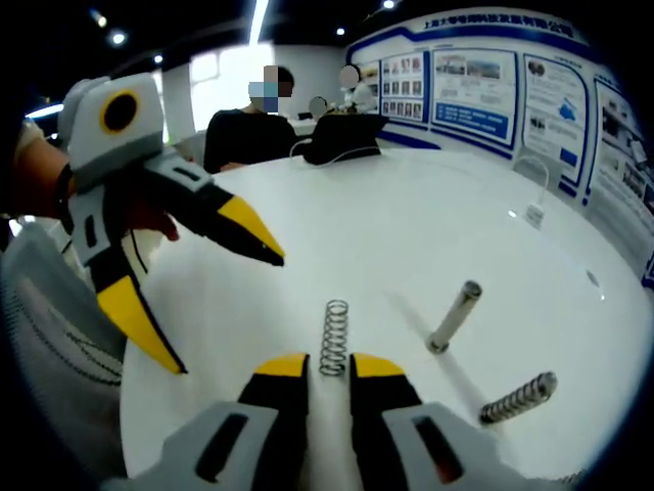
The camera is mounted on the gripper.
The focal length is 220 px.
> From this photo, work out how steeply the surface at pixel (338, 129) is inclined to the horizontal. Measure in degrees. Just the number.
73
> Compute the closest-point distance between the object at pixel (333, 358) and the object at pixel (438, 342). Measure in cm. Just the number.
5.5
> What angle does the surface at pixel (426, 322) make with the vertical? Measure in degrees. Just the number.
90
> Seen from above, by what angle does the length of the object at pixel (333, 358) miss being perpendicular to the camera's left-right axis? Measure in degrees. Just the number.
7
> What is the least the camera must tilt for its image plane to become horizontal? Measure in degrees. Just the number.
54
